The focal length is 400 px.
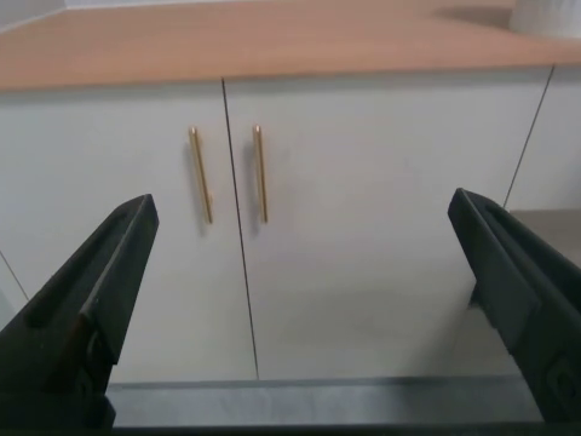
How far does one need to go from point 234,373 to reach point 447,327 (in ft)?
1.461

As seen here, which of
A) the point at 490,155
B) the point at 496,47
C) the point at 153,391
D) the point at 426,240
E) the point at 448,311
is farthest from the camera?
the point at 153,391

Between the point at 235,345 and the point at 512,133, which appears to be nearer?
the point at 512,133

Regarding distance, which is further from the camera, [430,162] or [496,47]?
[430,162]

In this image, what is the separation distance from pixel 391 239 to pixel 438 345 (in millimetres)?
316

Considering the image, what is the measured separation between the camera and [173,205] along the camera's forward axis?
57.1 cm

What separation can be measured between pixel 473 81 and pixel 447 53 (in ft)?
0.177

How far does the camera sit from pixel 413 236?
0.628 meters

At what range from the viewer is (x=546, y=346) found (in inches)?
3.28

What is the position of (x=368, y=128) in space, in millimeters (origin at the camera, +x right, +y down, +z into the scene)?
(101, -115, 513)

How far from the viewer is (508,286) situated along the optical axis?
0.097 m

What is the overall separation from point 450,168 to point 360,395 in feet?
1.975

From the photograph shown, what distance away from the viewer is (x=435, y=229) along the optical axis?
2.034 ft

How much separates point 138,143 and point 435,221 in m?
0.443

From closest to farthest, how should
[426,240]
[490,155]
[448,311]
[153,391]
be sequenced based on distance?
[490,155] → [426,240] → [448,311] → [153,391]

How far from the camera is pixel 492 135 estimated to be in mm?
527

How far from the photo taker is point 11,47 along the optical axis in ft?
1.848

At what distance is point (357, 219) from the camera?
602 mm

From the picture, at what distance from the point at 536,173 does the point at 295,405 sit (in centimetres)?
68.2

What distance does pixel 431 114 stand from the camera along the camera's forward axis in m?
0.506

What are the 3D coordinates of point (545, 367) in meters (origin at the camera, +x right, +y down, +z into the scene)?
(0.054, 0.031, 0.083)

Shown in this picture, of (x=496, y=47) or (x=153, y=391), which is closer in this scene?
(x=496, y=47)

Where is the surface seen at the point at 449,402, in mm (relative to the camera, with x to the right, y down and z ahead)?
(363, 421, 901)
